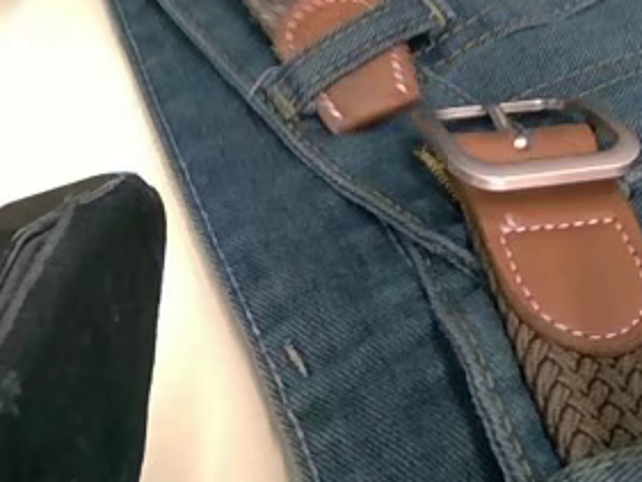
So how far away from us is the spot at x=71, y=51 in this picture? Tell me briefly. Around 0.278 m.
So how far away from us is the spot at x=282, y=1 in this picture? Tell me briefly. Around 0.233 m.
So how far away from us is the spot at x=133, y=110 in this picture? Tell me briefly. Around 0.257 m.
